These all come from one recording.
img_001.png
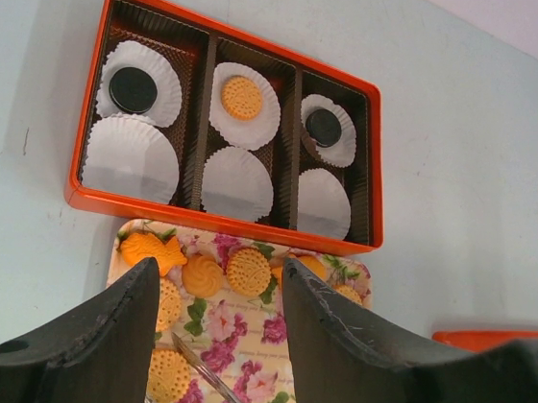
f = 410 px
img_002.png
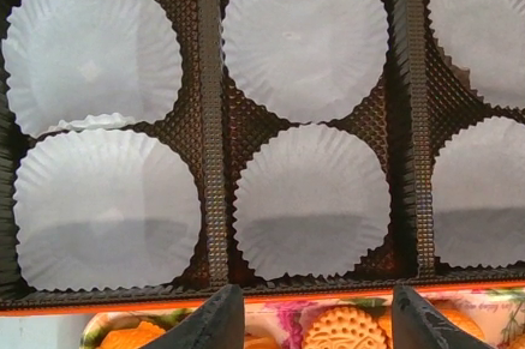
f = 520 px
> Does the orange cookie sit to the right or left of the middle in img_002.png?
Right.
